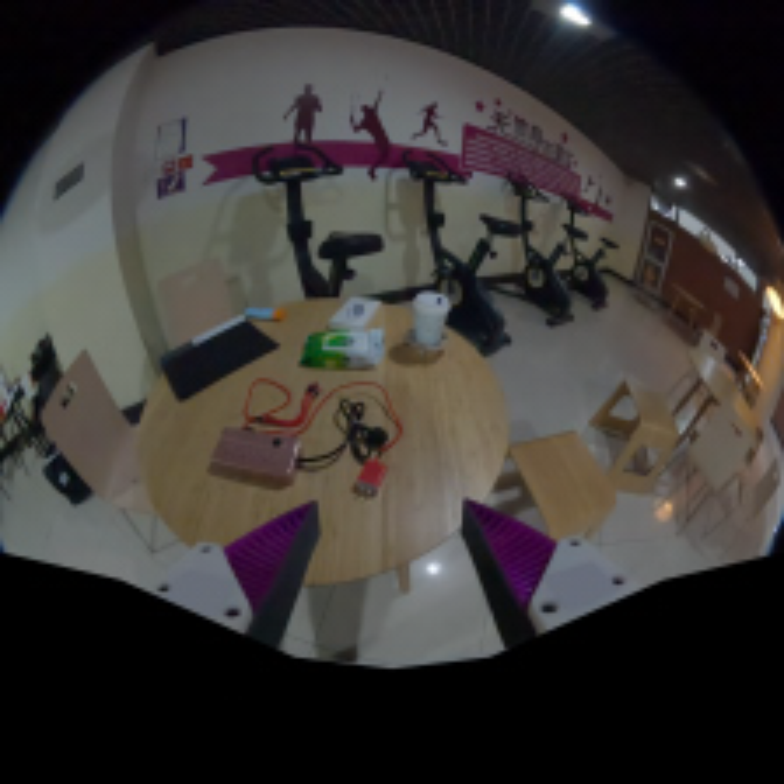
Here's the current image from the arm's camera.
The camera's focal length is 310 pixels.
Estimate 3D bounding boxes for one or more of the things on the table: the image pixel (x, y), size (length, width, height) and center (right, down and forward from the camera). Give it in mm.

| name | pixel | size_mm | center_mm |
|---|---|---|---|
| pink power bank | [267, 460] | [162, 87, 32] | [-241, 120, 498] |
| black cable | [365, 442] | [183, 129, 30] | [-76, 83, 559] |

